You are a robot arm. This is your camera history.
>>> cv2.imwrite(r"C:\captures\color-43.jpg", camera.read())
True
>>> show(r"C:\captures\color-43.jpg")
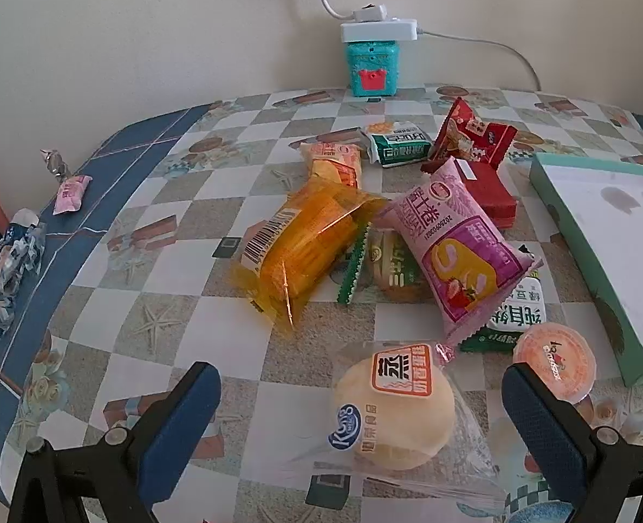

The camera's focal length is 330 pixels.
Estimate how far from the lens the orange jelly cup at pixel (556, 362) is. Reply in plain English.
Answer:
I'd say 129mm.
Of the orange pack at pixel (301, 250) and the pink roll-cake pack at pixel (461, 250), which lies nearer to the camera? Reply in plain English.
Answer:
The pink roll-cake pack is closer to the camera.
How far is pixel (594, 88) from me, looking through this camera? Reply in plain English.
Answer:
Looks like 413mm.
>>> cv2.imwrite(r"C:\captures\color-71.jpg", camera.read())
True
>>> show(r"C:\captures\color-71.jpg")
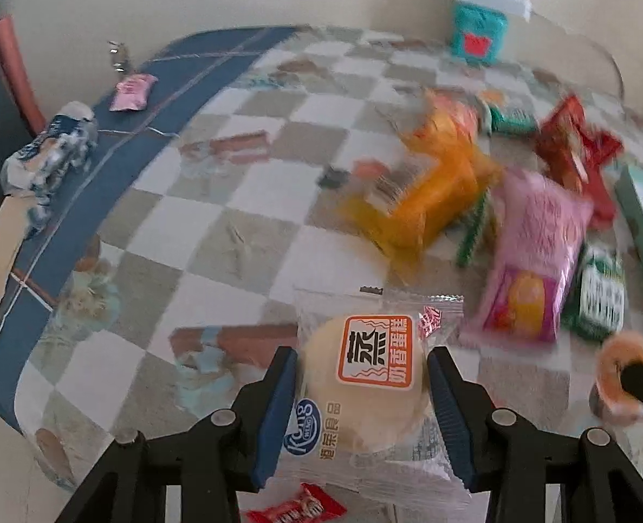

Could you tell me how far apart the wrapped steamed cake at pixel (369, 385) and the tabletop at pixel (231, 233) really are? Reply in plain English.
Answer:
They're about 167mm apart.
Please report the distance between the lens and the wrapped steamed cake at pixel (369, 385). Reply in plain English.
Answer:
About 104mm from the camera.
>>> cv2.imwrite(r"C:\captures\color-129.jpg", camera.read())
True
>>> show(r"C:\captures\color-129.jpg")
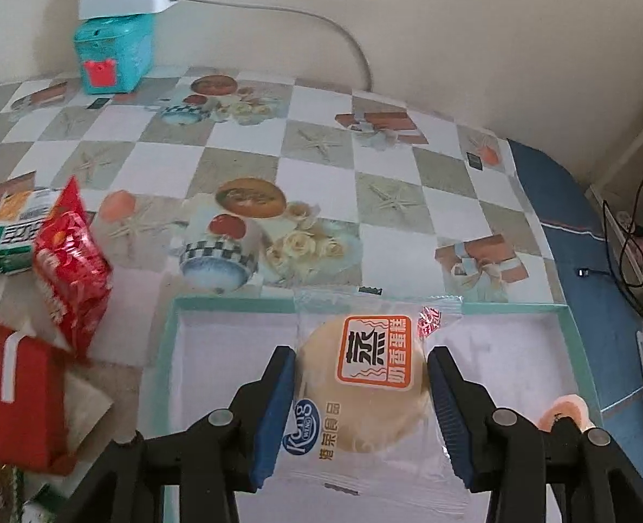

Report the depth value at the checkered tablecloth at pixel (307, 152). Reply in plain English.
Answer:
Roughly 288mm from the viewpoint.
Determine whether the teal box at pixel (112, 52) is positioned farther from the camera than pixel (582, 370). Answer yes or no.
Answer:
yes
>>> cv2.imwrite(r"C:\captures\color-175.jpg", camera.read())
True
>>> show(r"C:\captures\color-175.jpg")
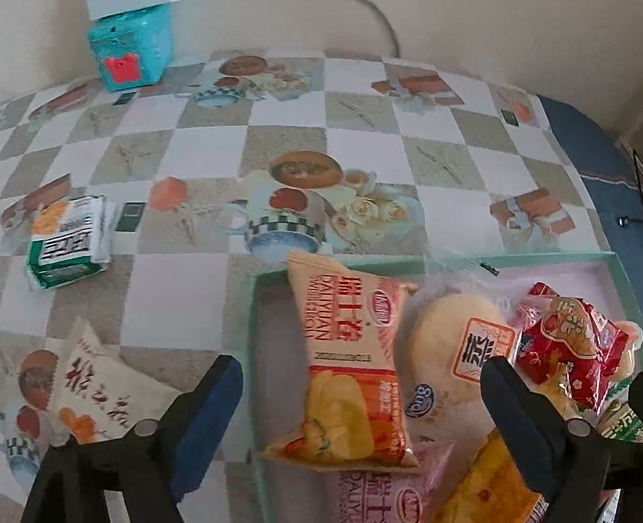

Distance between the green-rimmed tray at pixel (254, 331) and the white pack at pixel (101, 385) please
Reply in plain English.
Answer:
Somewhere around 94mm.
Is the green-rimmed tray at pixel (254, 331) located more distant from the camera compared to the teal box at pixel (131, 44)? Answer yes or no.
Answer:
no
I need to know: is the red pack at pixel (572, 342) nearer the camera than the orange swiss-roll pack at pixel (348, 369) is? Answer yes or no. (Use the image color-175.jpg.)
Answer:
no
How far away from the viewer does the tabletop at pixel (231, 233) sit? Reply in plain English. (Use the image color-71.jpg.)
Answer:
Maybe 237mm.
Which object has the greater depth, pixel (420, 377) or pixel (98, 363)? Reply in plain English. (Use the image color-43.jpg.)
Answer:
Pixel (98, 363) is the more distant one.
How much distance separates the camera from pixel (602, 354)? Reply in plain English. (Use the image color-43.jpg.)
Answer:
Roughly 155mm from the viewpoint.
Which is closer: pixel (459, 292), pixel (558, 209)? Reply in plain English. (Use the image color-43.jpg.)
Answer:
Looks like pixel (459, 292).
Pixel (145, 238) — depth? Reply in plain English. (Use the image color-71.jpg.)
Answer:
243mm or so.
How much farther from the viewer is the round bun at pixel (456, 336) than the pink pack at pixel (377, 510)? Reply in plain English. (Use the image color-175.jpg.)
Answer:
The round bun at pixel (456, 336) is 33mm farther back.
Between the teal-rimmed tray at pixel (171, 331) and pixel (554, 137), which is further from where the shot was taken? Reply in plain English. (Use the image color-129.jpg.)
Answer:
Pixel (554, 137) is further away.
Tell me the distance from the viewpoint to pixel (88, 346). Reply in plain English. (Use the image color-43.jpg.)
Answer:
228mm from the camera.
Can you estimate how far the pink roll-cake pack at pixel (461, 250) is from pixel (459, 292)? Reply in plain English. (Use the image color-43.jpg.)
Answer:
Around 23mm, point to point.
